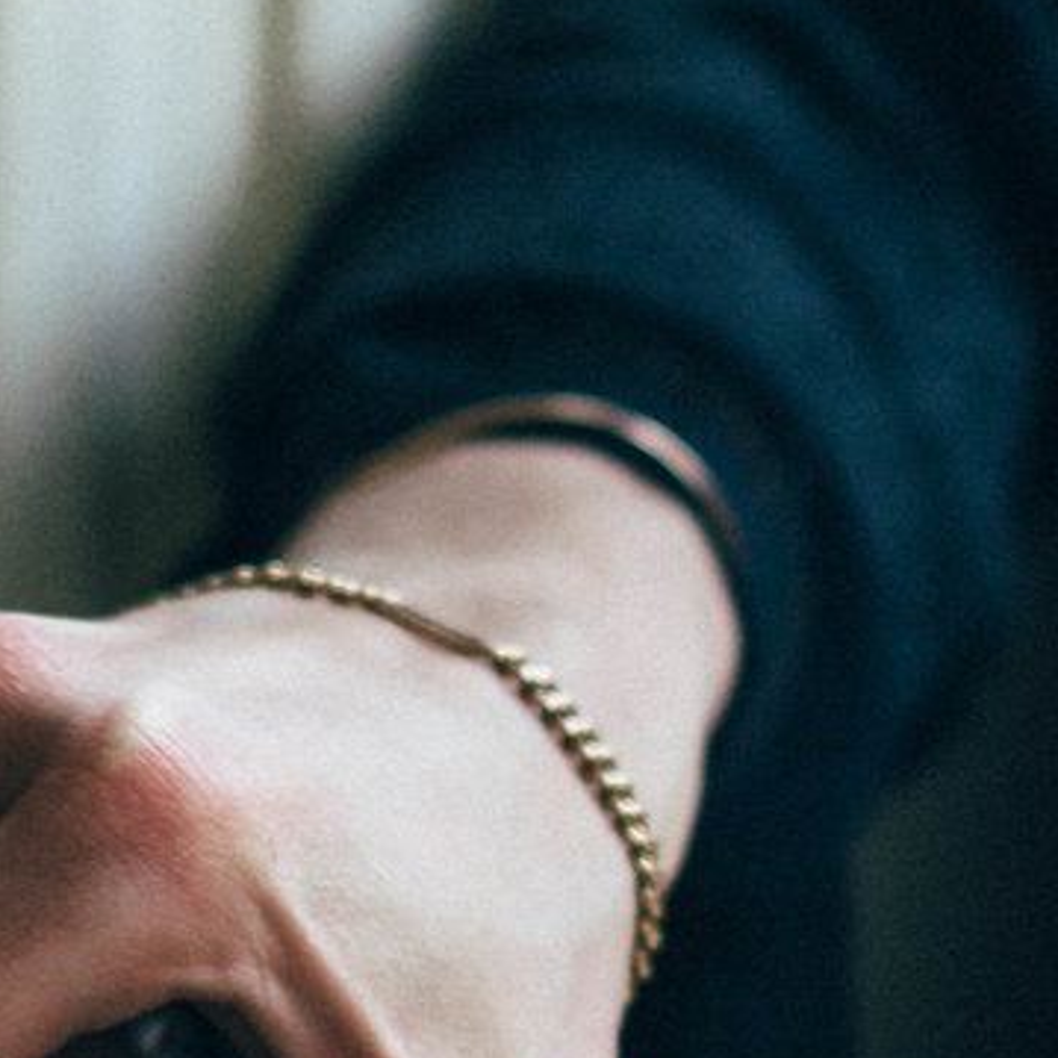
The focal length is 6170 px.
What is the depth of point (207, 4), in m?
0.924
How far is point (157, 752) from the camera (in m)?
0.670
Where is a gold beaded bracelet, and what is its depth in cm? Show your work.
Position in the image: (511, 679)
Edges: (207, 567), (667, 876)
Size in pixels = √((667 - 207)² + (876 - 567)²) = 554 px
True size ≈ 6.8 cm
Distance = focal length × true size / size in pixels = 6170 × 6.8 / 554 = 75.7 cm
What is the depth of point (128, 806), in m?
0.663
